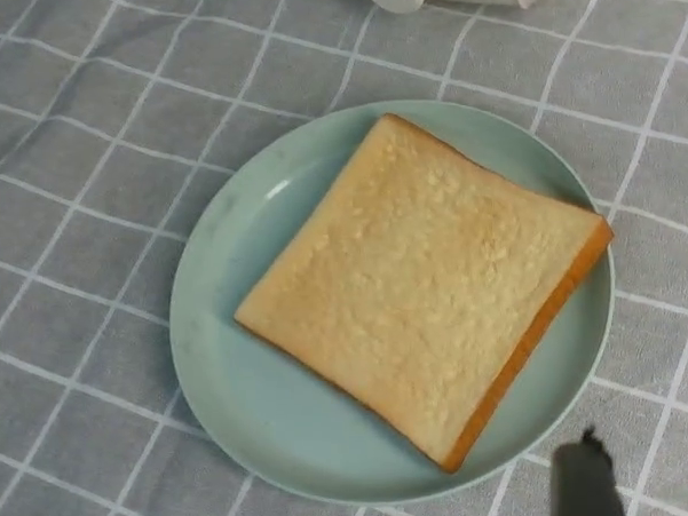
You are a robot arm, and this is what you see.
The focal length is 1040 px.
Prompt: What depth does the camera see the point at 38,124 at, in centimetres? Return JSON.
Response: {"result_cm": 53.8}

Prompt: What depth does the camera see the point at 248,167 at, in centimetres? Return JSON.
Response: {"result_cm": 47.1}

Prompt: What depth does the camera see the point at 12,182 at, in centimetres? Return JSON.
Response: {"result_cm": 51.8}

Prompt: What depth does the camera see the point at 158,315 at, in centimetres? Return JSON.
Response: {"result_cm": 46.9}

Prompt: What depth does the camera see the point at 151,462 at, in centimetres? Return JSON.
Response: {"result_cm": 43.7}

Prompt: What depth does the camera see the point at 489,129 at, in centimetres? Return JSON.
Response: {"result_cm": 45.4}

